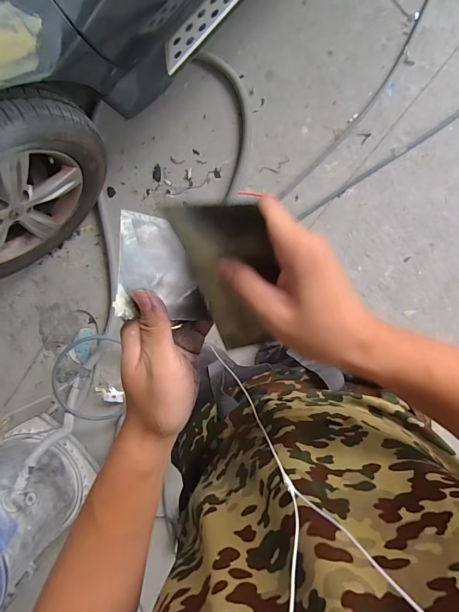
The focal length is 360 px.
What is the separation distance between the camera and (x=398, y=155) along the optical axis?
1270 mm

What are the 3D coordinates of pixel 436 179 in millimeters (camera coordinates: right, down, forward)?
(734, -447, 1276)

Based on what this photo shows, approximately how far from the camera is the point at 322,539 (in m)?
0.229

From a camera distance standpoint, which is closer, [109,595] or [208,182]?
[109,595]

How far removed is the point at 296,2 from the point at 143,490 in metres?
1.588

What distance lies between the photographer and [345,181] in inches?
51.07

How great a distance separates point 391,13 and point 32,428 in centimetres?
191.0

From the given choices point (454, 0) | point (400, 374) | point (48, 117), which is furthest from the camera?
point (454, 0)

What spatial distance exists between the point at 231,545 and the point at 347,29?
158.2cm

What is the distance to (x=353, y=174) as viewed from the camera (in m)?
1.293

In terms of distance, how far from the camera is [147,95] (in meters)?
1.076

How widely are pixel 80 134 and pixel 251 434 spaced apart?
914mm

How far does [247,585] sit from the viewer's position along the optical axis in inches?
9.26

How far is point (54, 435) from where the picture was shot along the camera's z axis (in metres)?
1.048

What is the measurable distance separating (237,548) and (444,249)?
1.323 metres

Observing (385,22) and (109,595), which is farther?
(385,22)

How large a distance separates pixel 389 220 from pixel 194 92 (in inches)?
33.05

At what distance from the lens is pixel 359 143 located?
1.284m

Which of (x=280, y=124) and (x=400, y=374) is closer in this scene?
(x=400, y=374)

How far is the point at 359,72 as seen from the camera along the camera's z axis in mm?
1267

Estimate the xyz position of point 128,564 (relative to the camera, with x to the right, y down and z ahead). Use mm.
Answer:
(-84, 214, 299)

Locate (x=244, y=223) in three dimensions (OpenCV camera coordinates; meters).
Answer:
(0.010, -0.057, 0.249)

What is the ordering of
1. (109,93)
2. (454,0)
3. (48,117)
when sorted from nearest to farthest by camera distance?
(48,117), (109,93), (454,0)
